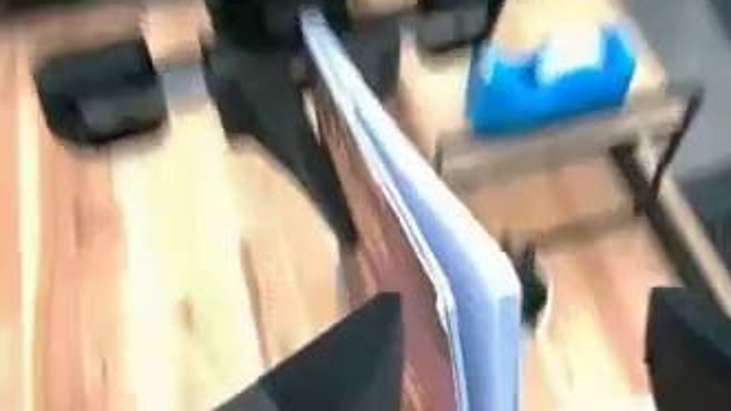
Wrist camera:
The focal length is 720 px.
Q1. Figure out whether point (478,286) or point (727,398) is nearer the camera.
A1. point (727,398)

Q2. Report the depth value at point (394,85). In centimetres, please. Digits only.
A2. 30.3

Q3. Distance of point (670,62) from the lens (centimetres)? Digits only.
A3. 183.8

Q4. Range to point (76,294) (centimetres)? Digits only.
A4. 62.9

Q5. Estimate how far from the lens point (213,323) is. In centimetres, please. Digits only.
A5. 60.9

